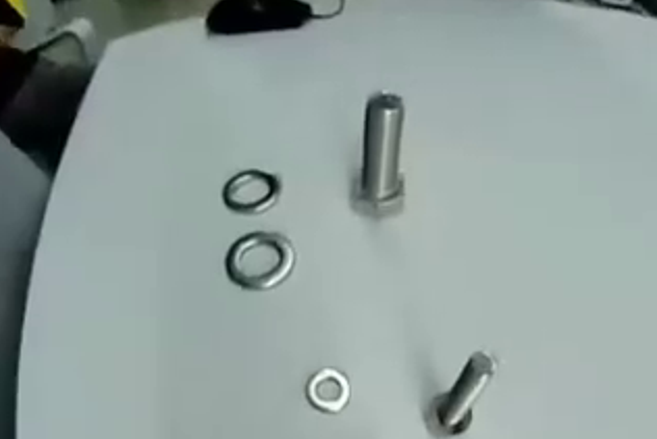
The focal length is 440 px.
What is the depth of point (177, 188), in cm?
25.5
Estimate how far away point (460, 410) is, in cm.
16.2
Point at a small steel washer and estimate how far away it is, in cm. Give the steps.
Location: (256, 240)
Edges: (225, 261), (294, 261)
Span in pixels = 294 − 225 = 69 px
Actual span ≈ 3.7 cm
Depth = focal length × actual span / span in pixels = 440 × 3.7 / 69 = 23.6 cm
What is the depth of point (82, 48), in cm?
76.3
